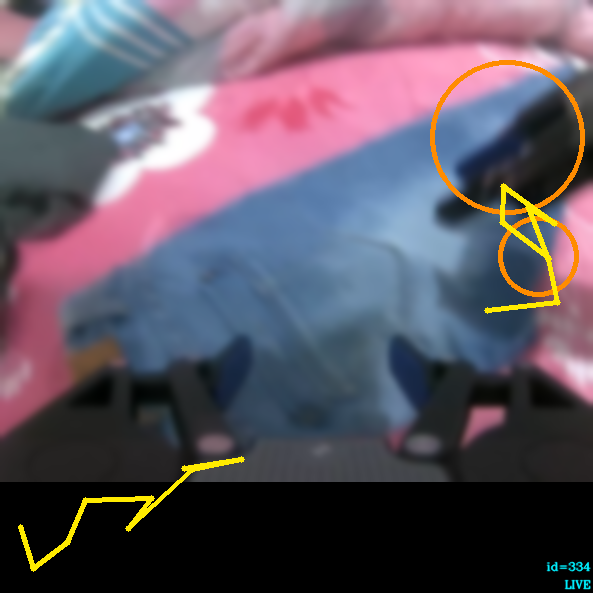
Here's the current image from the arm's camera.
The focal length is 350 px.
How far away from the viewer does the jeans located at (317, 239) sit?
24.6 cm.
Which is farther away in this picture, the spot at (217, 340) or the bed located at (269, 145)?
The bed located at (269, 145).
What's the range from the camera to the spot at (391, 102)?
40.3 cm.
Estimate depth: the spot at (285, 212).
26.6 cm.
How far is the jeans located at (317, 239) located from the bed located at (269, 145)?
15.6 cm.
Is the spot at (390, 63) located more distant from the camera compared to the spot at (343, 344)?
Yes.
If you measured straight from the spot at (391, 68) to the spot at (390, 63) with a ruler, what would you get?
1.6 cm.
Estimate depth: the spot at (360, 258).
23.4 cm.
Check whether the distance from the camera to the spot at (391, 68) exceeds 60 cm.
No.
